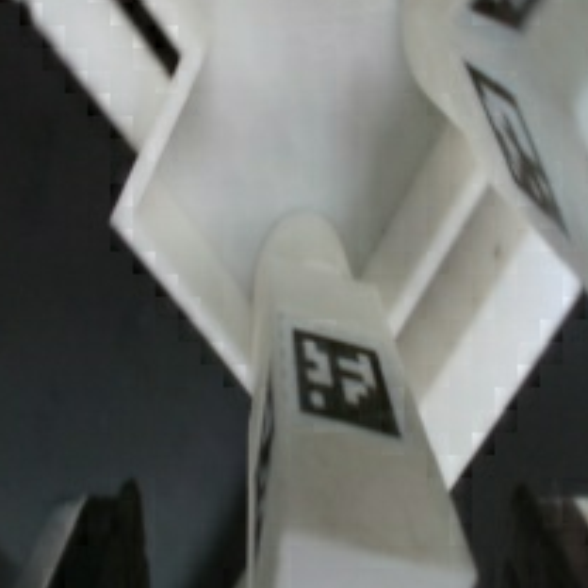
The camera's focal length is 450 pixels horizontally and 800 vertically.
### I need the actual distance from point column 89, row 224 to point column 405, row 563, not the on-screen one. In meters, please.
0.117 meters

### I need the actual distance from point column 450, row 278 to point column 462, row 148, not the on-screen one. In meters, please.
0.024 meters

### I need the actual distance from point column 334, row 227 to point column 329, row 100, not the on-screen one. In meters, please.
0.024 meters

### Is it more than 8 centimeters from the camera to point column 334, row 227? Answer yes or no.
yes

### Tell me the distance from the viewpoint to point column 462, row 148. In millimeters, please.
132 millimeters

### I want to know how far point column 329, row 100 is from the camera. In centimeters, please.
13.9 centimeters

